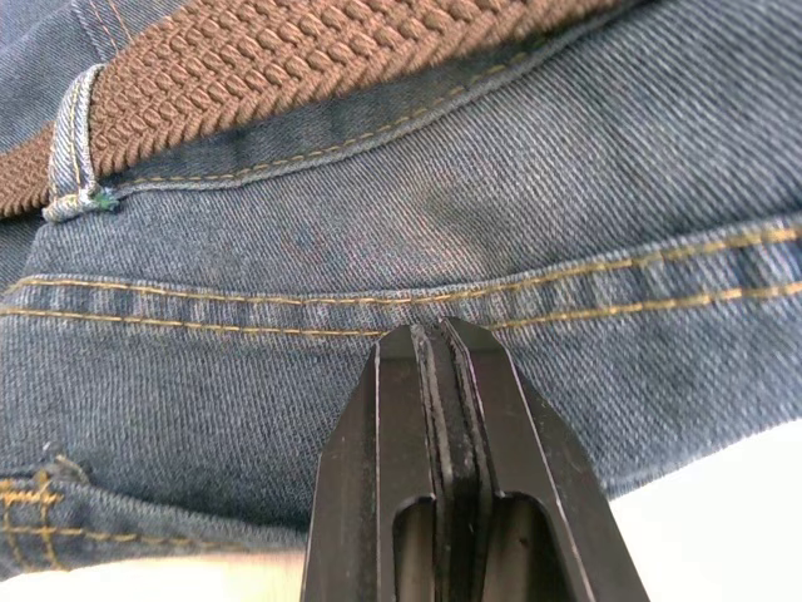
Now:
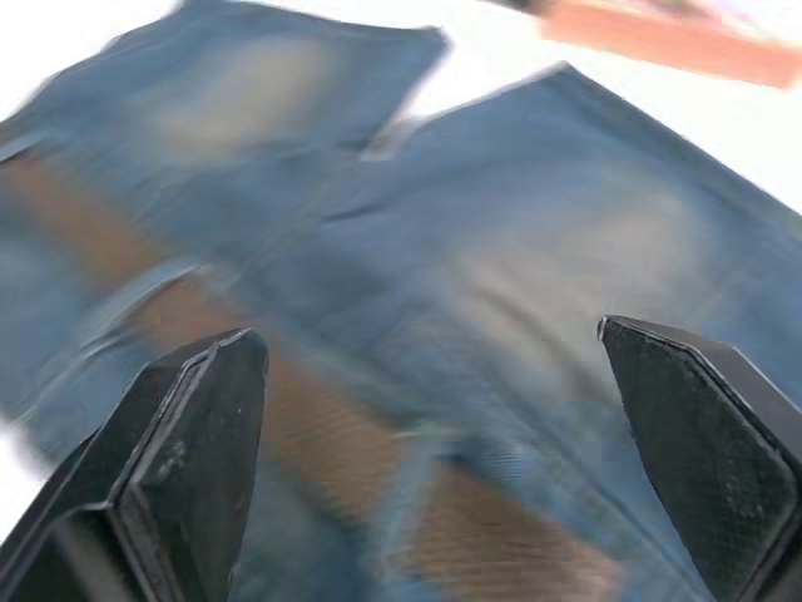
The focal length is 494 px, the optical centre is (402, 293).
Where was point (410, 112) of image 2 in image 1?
out of view
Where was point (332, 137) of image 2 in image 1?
out of view
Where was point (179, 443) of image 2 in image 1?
on the gripper
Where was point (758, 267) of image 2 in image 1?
out of view
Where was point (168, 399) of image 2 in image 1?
on the gripper
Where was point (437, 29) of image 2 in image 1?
out of view
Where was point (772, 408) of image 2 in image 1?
on the gripper
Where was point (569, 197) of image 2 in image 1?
out of view
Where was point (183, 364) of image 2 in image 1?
on the gripper
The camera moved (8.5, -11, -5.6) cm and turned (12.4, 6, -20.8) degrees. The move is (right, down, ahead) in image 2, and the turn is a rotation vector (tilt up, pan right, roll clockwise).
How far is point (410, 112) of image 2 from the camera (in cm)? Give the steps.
In image 1: out of view, so can't triangulate
Estimated depth ~ 35.1 cm
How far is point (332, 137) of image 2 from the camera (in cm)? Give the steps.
In image 1: out of view, so can't triangulate
Estimated depth ~ 33.7 cm
